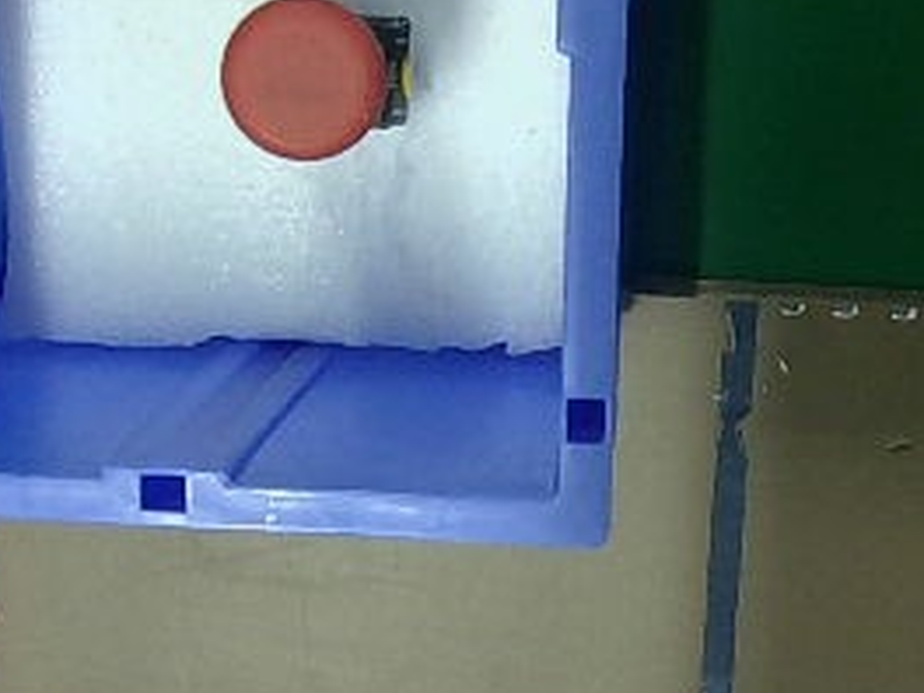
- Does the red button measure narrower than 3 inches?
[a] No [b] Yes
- b
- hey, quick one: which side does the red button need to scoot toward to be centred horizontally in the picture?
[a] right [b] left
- a
